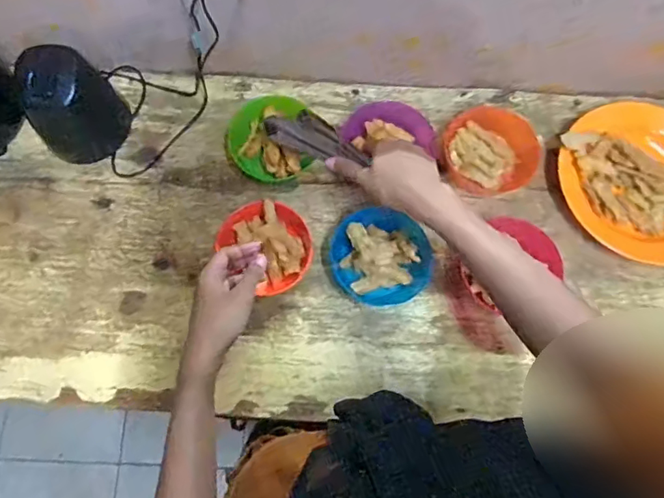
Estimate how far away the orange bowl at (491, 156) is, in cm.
66.8
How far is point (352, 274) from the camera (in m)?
0.59
